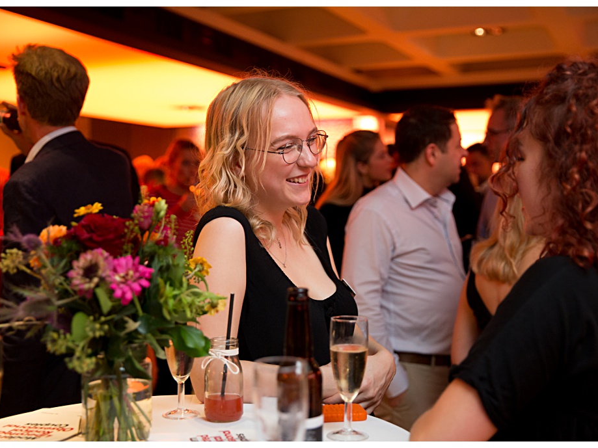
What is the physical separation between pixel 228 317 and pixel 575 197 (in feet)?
2.37

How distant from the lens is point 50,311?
1015mm

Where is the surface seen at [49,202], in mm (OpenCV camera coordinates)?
(-860, -74, 2225)

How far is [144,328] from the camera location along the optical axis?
3.52 ft

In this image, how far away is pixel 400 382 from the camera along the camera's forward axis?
115 inches

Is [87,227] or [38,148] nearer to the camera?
[87,227]

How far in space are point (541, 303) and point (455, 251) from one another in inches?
86.6

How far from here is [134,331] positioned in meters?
1.07

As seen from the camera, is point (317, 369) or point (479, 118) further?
point (479, 118)

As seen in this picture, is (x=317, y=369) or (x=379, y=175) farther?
(x=379, y=175)

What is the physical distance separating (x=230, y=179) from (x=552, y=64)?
6.31 metres

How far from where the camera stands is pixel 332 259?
2120 millimetres

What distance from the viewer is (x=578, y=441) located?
3.54 feet

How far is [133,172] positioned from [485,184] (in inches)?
92.2

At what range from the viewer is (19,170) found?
225cm

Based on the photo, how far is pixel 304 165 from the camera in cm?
177

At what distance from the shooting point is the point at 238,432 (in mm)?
1250

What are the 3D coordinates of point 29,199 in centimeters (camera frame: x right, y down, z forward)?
(-91, -8, 218)

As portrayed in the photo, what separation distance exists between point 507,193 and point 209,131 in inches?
32.8

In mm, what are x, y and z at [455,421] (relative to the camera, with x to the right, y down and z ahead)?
(253, 320, 1037)

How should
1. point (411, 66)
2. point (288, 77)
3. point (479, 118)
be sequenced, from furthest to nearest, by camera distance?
point (479, 118) → point (411, 66) → point (288, 77)

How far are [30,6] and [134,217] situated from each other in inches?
118

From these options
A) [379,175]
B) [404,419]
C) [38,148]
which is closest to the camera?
[38,148]
